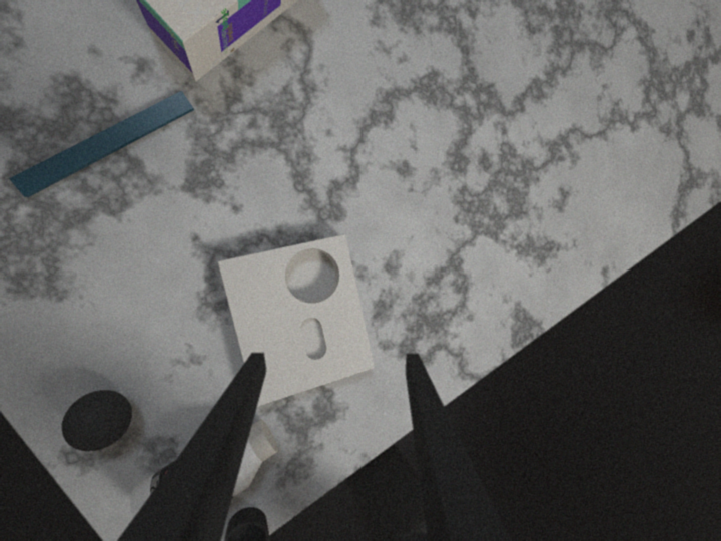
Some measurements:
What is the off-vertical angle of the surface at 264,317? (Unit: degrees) 90°.
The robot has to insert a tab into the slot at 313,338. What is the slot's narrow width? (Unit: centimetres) 1.9 cm.
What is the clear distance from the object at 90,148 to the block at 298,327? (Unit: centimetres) 11.5 cm.
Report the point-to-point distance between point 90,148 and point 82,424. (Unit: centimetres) 20.3 cm.
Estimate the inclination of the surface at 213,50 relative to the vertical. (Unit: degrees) 0°.
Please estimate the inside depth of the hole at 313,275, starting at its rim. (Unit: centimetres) 1.8 cm.
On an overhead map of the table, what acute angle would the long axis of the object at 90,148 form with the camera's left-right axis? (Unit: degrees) 34°.
